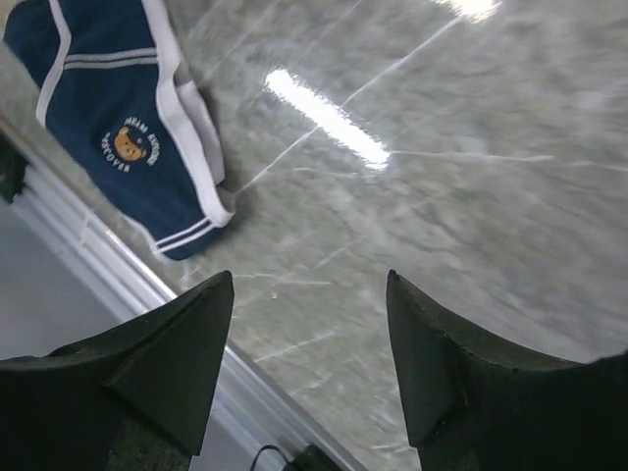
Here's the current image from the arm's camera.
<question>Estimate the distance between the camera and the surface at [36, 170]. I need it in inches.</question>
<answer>Roughly 16.0 inches</answer>
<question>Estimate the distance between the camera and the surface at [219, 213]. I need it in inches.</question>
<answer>Roughly 10.6 inches</answer>
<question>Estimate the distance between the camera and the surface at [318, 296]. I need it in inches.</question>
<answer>Roughly 11.1 inches</answer>
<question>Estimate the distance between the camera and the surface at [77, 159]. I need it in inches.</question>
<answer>Roughly 11.1 inches</answer>
